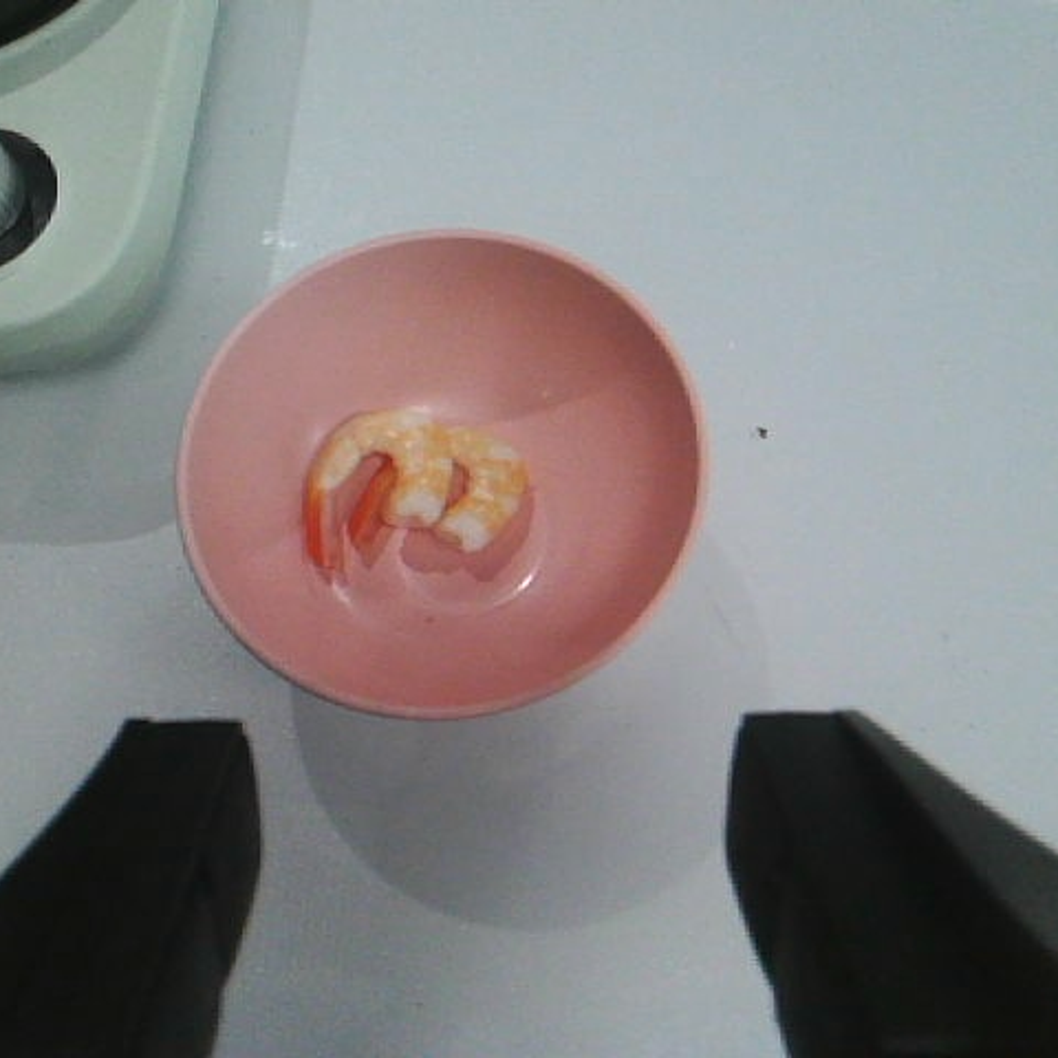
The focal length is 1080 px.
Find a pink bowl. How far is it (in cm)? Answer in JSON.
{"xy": [492, 331], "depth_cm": 31.8}
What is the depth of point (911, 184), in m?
0.37
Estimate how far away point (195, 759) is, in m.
0.10
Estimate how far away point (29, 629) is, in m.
0.33
